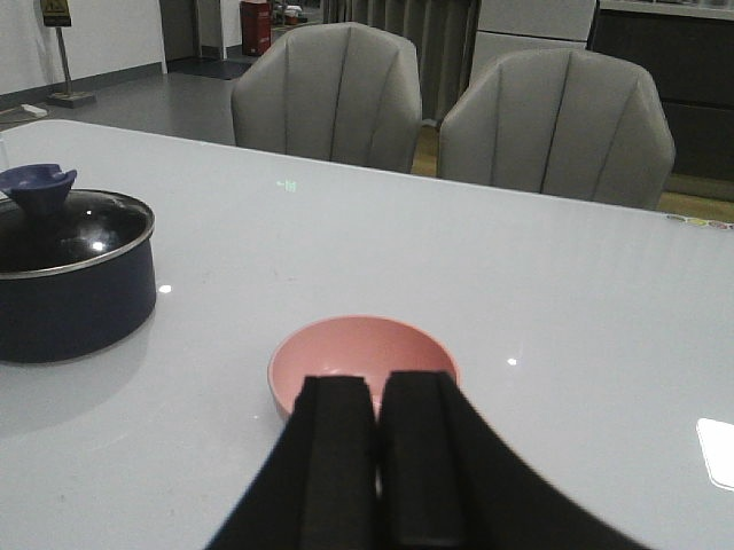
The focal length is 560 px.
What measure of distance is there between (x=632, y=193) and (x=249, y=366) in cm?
97.0

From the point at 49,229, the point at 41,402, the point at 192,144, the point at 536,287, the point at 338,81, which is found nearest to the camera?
the point at 41,402

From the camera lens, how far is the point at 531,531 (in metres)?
0.065

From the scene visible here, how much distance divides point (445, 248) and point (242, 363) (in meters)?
0.323

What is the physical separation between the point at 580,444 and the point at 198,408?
0.292 metres

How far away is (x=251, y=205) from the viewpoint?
795 millimetres

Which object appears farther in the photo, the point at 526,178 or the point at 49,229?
the point at 526,178

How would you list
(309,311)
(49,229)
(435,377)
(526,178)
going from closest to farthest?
(435,377), (49,229), (309,311), (526,178)

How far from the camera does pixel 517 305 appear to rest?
600mm

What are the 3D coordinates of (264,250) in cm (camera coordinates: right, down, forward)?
(-11.9, -1.4, 67.8)

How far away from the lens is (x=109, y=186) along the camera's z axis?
2.726 feet

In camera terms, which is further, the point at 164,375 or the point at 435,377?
the point at 164,375

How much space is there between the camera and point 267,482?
0.076 m

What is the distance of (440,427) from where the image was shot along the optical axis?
0.092 m

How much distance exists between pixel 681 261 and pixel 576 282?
0.166 m

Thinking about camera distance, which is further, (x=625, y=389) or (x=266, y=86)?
(x=266, y=86)

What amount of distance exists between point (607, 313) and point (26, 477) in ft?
1.750

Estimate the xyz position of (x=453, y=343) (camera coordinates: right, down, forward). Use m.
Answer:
(0.085, 0.077, 0.533)

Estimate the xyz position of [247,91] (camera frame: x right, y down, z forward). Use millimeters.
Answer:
(-281, -411, 1365)

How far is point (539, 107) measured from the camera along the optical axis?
4.165 ft

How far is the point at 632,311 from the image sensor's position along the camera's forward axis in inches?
23.79

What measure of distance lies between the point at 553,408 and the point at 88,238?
41.0 centimetres

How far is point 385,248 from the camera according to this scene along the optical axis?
2.307 feet
